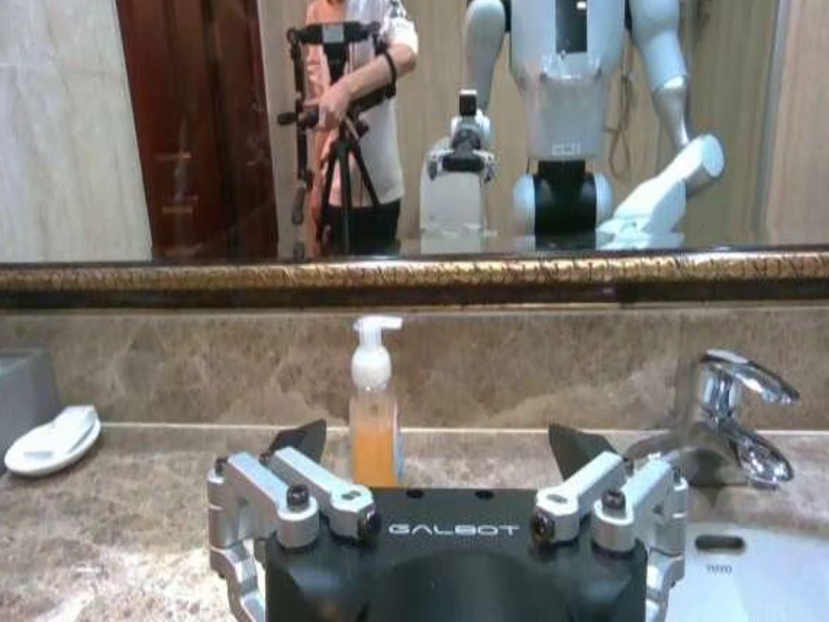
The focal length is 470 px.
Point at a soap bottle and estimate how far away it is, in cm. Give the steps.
Location: (374, 421)
Endpoints: (349, 401), (396, 400)
Size in the image = √((396 − 349)² + (401 − 400)²) = 47 px
Actual size ≈ 4.8 cm
Distance from the camera = focal length × actual size / size in the image = 470 × 4.8 / 47 = 48.0 cm
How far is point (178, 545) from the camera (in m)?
0.464
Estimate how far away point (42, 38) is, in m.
0.933
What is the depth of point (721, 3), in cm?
224.4
